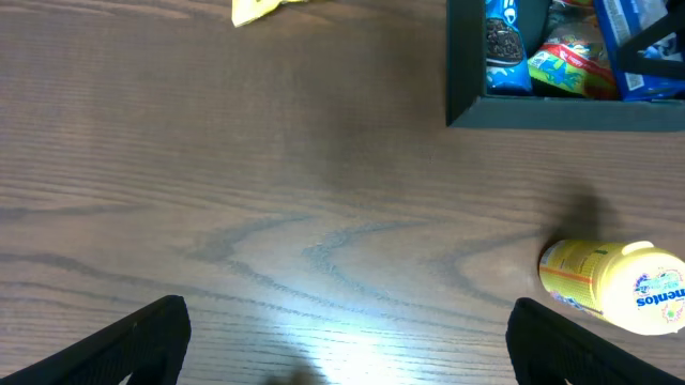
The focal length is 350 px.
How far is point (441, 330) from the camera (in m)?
0.30
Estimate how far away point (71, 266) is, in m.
0.31
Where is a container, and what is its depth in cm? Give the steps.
Pixel: (617, 279)
Edge pixels: (612, 243), (612, 323)
Size in pixels = 323 - 243 = 80 px
Physical size ~ 5.1 cm
Distance from the camera = focal length * physical size / size in pixels = 350 * 5.1 / 80 = 22.3 cm
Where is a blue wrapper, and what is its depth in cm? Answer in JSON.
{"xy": [507, 76], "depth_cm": 25.9}
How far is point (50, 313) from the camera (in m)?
0.31
